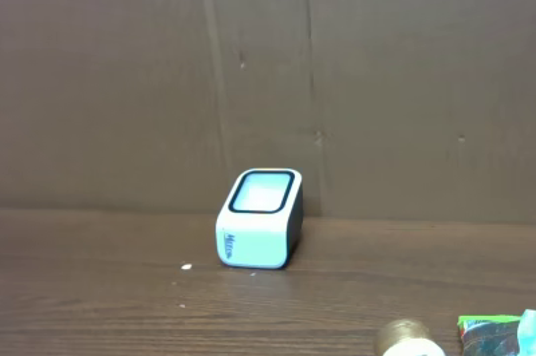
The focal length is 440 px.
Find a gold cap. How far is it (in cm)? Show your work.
Pixel: (401, 329)
Edge pixels: (374, 345), (422, 325)
Span in the image = sqrt((422 - 374)**2 + (345 - 325)**2) = 52 px
Real span ~ 4.1 cm
Depth = focal length * real span / span in the image = 440 * 4.1 / 52 = 34.7 cm
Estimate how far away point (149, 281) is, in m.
0.524
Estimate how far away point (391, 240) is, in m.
0.577
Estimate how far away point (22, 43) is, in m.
0.691
